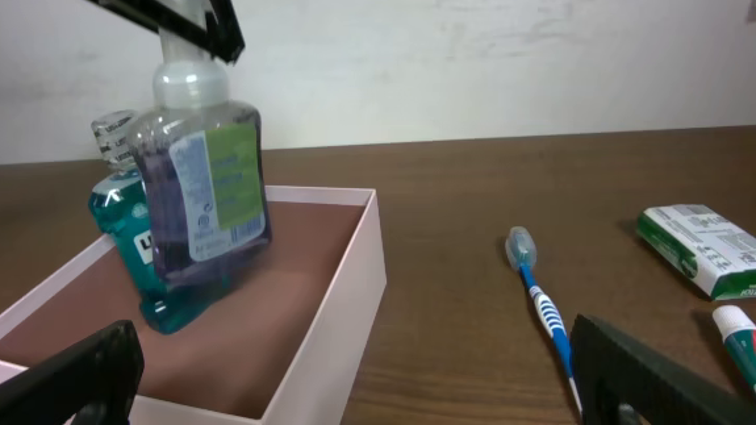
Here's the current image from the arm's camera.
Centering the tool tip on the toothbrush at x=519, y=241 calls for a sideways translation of 14.6cm right.
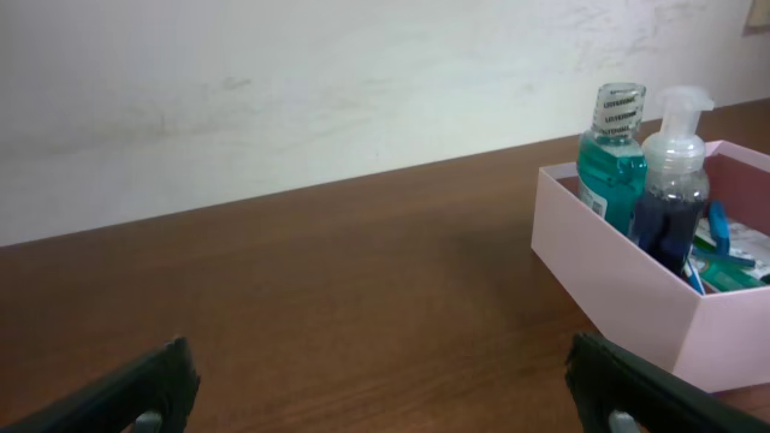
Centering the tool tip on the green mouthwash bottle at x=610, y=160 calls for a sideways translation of 16.8cm right.
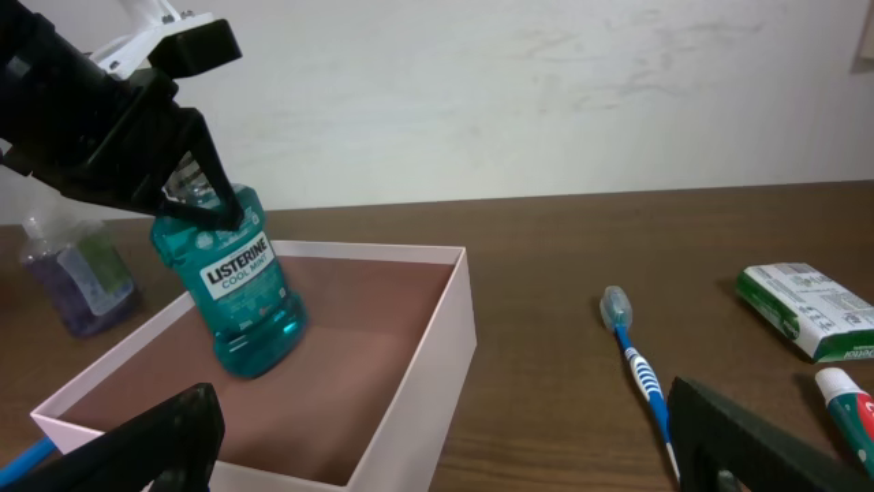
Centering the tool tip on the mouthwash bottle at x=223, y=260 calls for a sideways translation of 14.2cm left.
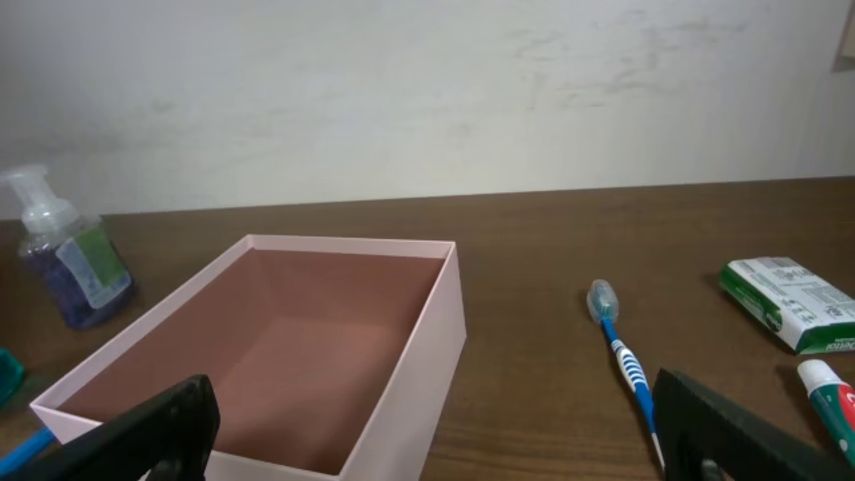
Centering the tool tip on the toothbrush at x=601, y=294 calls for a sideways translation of 14.6cm right.
